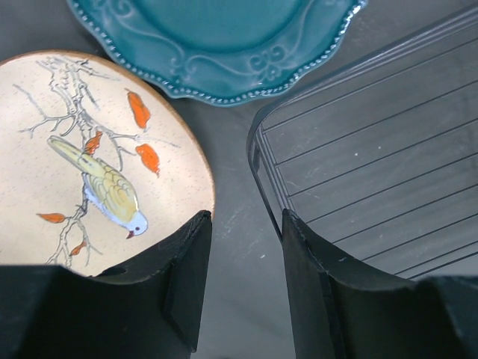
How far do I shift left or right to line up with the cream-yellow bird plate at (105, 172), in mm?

113 millimeters left

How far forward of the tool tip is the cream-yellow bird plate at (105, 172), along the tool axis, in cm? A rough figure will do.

about 7 centimeters

